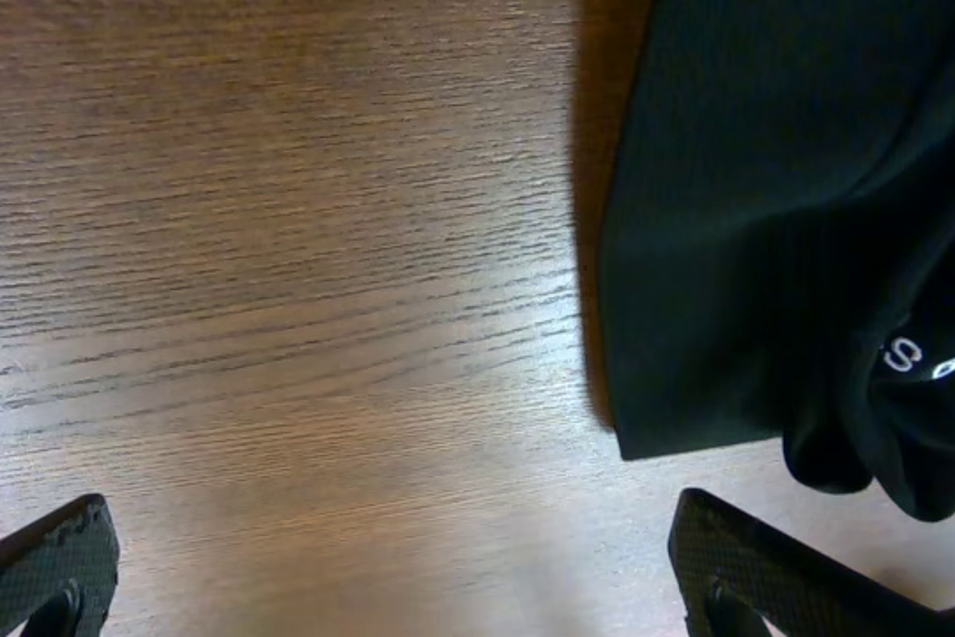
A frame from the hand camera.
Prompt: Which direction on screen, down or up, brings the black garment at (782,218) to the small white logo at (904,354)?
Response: Down.

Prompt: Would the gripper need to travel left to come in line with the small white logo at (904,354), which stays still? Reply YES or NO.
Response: NO.

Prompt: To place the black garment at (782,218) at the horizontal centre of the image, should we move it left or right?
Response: Left.

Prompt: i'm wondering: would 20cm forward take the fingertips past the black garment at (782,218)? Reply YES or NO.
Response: YES.

